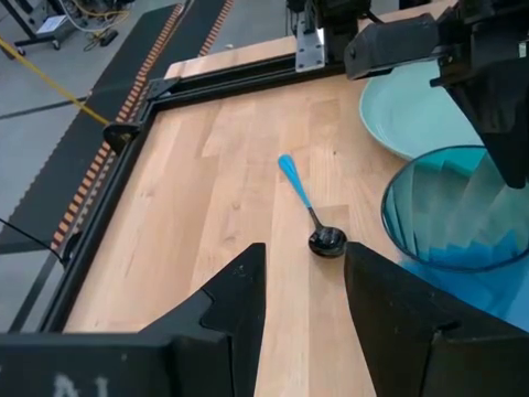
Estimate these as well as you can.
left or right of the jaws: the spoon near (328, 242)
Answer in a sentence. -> From the hand's current position, the spoon near (328, 242) is to the right.
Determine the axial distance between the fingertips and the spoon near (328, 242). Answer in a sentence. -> Along where the gripper points, the separation between its tips and the spoon near (328, 242) is 9.9 inches.
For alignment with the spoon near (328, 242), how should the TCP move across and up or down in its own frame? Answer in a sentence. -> The sideways and vertical offset from the gripper's axis to the spoon near (328, 242) is 2.0 inches to the right and 4.6 inches down.
